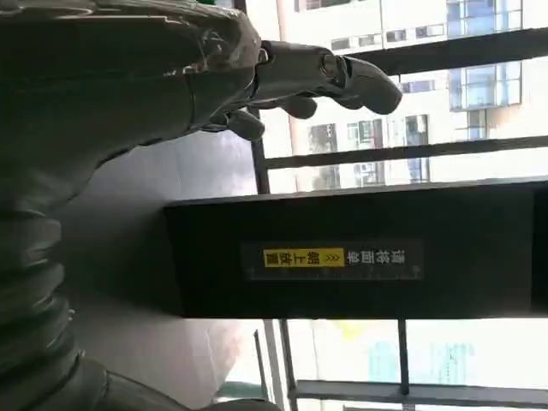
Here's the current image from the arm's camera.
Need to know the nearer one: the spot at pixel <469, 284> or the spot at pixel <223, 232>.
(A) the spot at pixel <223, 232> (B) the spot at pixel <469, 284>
(B) the spot at pixel <469, 284>
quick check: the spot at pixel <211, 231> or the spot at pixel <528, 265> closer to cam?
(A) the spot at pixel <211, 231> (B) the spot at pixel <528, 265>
(B) the spot at pixel <528, 265>
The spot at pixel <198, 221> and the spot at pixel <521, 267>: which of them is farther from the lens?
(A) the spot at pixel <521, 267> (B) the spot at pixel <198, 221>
(B) the spot at pixel <198, 221>
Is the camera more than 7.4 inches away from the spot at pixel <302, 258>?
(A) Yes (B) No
(A) Yes
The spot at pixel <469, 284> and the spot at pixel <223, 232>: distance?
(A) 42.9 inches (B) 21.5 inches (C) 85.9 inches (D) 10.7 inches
(D) 10.7 inches
